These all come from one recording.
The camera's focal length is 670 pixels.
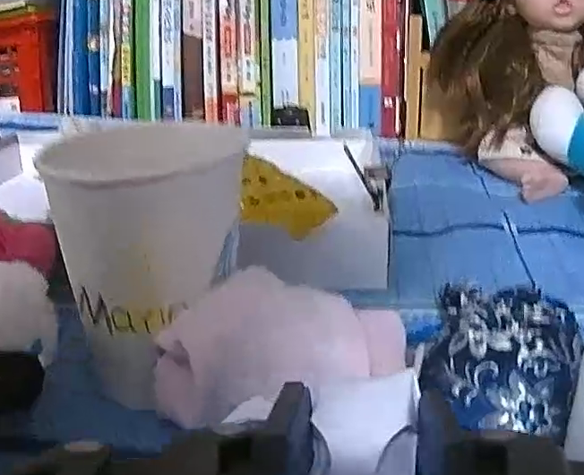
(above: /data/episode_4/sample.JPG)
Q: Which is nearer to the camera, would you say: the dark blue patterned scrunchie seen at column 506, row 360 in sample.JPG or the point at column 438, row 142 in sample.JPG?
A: dark blue patterned scrunchie seen at column 506, row 360 in sample.JPG
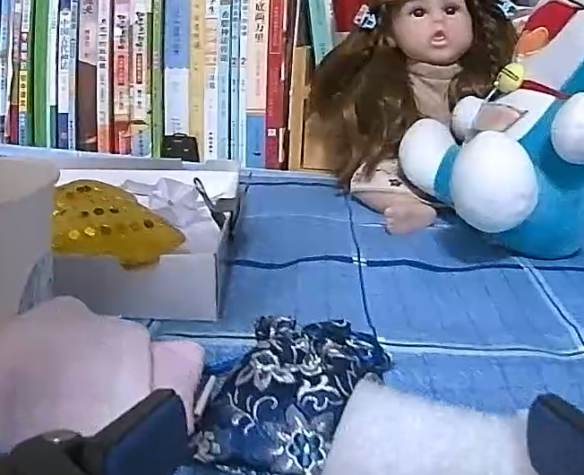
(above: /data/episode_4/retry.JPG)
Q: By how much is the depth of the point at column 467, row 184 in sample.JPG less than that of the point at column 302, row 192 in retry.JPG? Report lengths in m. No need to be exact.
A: 0.09
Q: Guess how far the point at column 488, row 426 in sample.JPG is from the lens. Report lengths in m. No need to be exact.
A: 0.20
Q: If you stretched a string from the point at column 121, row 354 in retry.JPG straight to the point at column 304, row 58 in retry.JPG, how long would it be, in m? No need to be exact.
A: 0.47
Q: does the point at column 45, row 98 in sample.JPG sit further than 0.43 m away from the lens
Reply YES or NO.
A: YES
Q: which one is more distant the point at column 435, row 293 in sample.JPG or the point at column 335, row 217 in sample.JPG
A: point at column 335, row 217 in sample.JPG
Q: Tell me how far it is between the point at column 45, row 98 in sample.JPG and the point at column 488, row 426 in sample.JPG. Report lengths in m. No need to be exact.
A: 0.60
